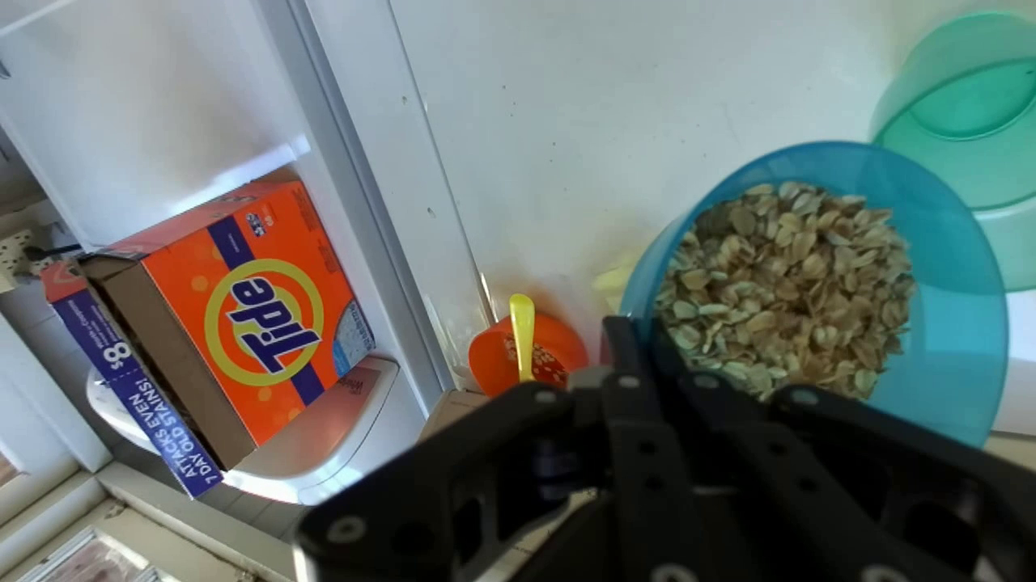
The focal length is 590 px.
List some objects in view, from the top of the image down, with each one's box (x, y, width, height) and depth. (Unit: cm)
green plastic cup: [872, 12, 164, 279], 30.9 cm
orange Tide box: [43, 181, 331, 314], 56.2 cm
rolled oats: [656, 182, 261, 217], 18.7 cm
yellow spoon: [509, 293, 26, 89], 47.8 cm
orange cup: [469, 312, 119, 85], 50.6 cm

